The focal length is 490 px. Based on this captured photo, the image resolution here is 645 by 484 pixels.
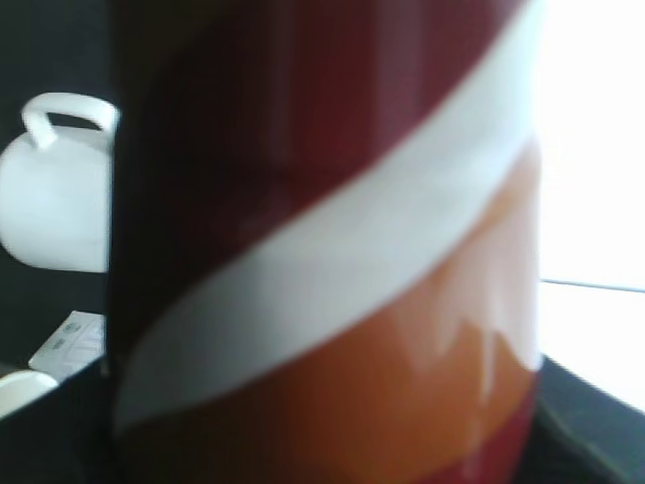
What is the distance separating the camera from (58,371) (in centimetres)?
27.6
